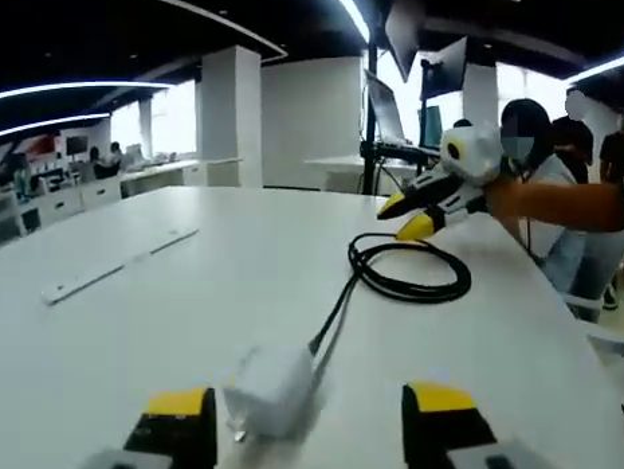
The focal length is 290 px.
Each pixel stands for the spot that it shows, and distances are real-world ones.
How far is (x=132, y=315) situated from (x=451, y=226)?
49.9cm

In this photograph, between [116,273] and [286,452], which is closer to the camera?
[286,452]

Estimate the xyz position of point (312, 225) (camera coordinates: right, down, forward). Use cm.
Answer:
(0.0, -1.4, 43.3)

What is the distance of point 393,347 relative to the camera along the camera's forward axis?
0.196 meters

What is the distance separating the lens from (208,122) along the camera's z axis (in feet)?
12.975

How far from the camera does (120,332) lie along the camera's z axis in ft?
0.604

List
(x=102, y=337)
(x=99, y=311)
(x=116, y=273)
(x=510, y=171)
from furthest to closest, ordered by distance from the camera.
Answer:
1. (x=510, y=171)
2. (x=116, y=273)
3. (x=99, y=311)
4. (x=102, y=337)

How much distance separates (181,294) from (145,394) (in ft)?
0.384

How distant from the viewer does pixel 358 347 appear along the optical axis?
196mm

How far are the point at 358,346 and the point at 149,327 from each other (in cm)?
17.0

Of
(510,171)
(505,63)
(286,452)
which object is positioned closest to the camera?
(286,452)

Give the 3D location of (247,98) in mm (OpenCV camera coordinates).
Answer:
(-971, -2108, 3935)

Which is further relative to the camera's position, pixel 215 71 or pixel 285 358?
pixel 215 71

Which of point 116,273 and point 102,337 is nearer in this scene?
point 102,337

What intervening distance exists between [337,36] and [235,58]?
1.614 metres

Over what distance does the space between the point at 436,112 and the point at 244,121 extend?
3.247 m

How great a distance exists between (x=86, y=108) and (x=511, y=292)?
268.08 inches

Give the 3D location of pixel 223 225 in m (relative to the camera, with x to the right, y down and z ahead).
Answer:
(-0.134, -0.016, 0.415)

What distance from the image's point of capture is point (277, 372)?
0.385 ft

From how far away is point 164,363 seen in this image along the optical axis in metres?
0.164

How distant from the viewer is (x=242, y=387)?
4.25 inches

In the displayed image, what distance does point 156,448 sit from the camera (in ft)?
0.173

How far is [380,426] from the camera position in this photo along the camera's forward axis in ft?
0.431
